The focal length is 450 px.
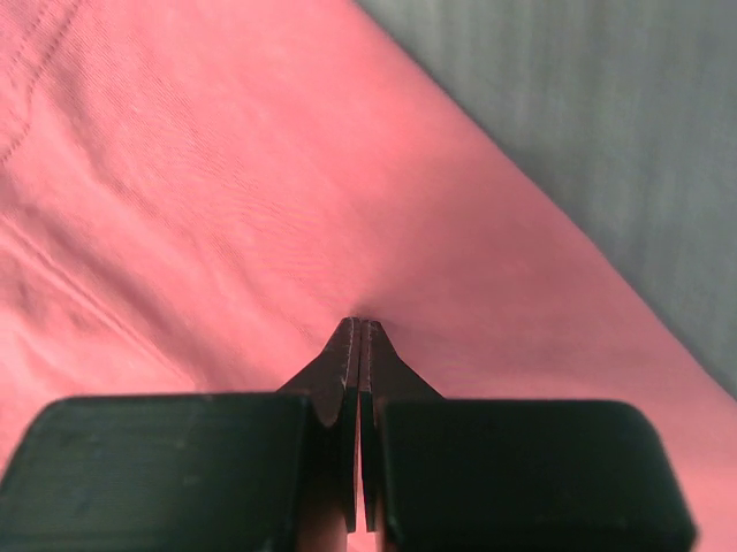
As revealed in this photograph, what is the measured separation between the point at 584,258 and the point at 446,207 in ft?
0.148

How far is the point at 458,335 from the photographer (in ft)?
0.494

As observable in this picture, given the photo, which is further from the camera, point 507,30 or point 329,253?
point 329,253

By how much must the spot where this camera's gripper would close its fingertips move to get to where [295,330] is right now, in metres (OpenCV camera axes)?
(-0.023, 0.001, 0.008)

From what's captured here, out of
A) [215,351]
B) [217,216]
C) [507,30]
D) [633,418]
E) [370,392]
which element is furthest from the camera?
[215,351]

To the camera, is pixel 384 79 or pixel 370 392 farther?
pixel 384 79

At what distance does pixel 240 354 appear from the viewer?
16.5 cm

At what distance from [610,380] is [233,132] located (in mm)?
145

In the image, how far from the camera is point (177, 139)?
0.137 m

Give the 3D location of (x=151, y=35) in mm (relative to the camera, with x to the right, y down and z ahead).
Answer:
(-62, -68, 127)

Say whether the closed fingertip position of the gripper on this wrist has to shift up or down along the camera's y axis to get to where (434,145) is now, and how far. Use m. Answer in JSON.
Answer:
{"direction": "up", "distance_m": 0.056}

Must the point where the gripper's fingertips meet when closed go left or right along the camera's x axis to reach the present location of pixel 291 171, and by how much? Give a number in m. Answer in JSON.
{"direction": "left", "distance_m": 0.021}

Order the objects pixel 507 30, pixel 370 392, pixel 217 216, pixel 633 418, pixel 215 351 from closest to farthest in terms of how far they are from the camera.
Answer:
1. pixel 633 418
2. pixel 370 392
3. pixel 507 30
4. pixel 217 216
5. pixel 215 351

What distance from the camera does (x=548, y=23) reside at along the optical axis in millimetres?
117

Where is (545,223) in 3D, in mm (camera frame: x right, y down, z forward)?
(52, -16, 135)

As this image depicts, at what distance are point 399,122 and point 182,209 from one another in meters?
0.075

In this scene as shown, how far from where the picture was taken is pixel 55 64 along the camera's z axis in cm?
13.5

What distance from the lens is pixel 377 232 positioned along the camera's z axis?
14.2 cm

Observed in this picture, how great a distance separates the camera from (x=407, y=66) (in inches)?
4.90

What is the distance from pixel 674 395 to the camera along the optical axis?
14.8cm

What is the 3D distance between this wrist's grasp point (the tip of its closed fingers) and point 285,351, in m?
0.031

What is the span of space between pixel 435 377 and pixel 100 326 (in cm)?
12.4

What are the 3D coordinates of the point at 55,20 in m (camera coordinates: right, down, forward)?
(-0.092, -0.075, 0.130)

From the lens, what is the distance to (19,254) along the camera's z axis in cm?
15.7

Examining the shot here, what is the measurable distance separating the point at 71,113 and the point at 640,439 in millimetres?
168

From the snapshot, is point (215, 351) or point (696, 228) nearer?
point (696, 228)
